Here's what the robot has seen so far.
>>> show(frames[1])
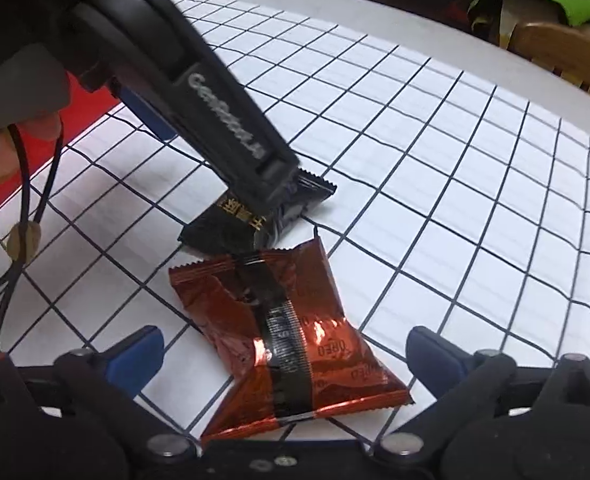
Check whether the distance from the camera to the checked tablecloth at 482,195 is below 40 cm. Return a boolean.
true
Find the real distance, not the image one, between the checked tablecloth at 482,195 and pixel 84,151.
A straight line from the checked tablecloth at 482,195 to pixel 84,151 would be 31.6 cm long.
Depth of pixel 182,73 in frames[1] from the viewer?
Pixel 182,73 in frames[1] has a depth from the camera of 9.5 cm.
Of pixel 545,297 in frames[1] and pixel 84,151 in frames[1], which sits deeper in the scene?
Of pixel 545,297 in frames[1] and pixel 84,151 in frames[1], the camera is farther from pixel 84,151 in frames[1].
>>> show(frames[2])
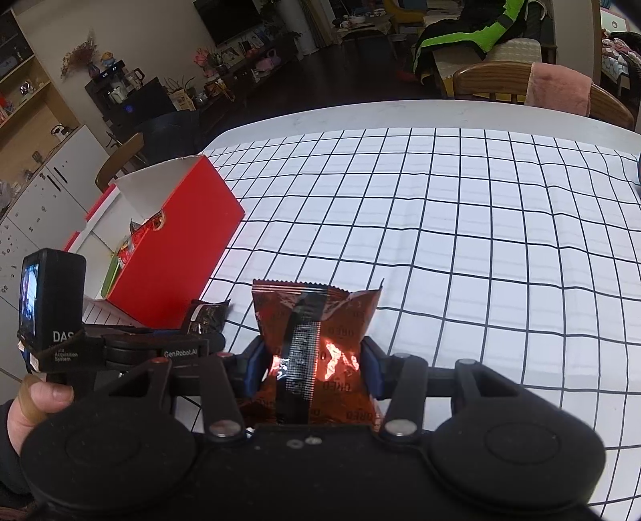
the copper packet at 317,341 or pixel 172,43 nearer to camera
Comparing how far the copper packet at 317,341 and pixel 172,43 are from the camera, the nearer is the copper packet at 317,341.
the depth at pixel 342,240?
Pixel 342,240 has a depth from the camera of 32.7 cm.
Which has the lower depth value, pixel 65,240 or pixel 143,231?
Comparing pixel 65,240 with pixel 143,231, the nearer to the camera is pixel 143,231.
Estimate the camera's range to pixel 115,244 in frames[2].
The distance between the lens and pixel 115,244 in frames[2] is 46.3 cm.
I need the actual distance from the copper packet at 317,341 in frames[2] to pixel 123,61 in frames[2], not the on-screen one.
Between the copper packet at 317,341 in frames[2] and pixel 123,61 in frames[2], the distance is 292.9 cm.
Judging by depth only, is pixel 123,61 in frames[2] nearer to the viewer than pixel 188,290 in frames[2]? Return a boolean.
false
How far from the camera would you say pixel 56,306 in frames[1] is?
The distance from the camera to pixel 56,306 in frames[1] is 21.3 cm.
